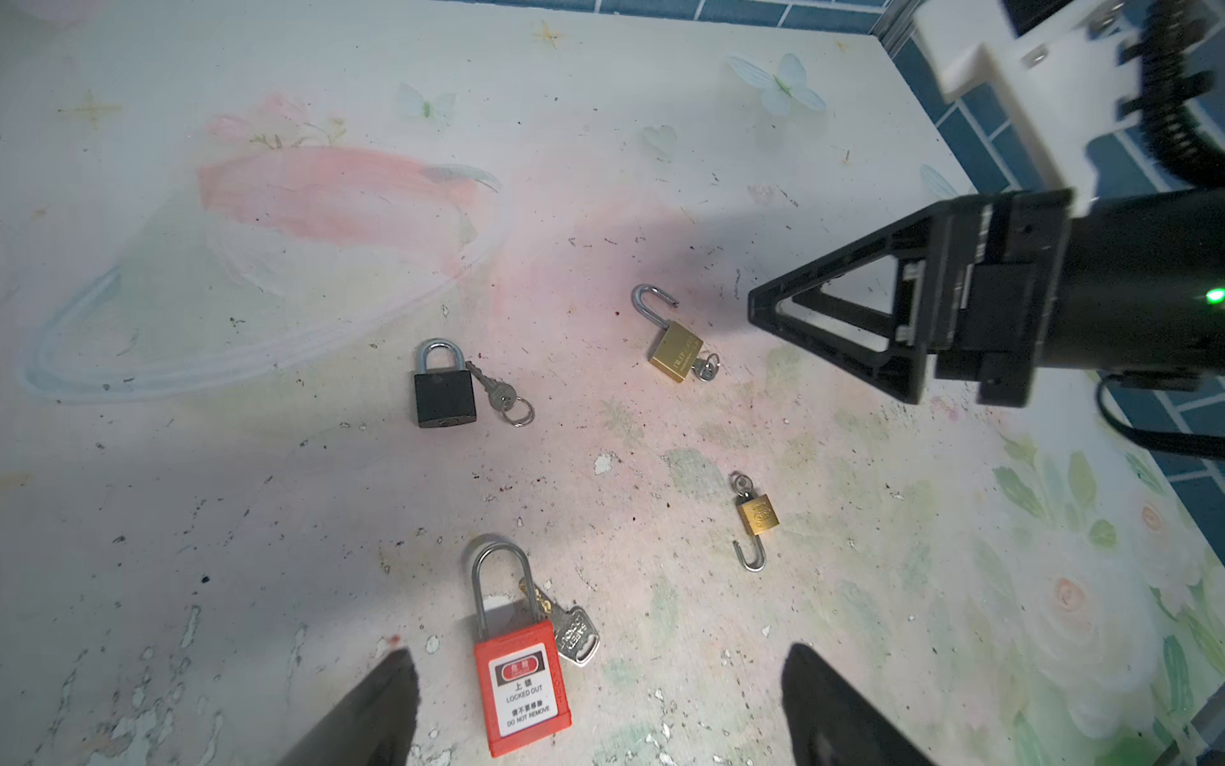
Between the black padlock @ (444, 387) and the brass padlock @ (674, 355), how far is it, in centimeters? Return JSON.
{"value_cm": 15.6}

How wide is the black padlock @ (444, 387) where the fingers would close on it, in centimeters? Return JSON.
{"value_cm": 3.2}

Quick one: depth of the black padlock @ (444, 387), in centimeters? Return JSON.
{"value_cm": 25.0}

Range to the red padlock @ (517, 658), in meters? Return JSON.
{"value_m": 0.207}

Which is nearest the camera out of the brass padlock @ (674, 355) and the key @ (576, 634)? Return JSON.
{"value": "key"}

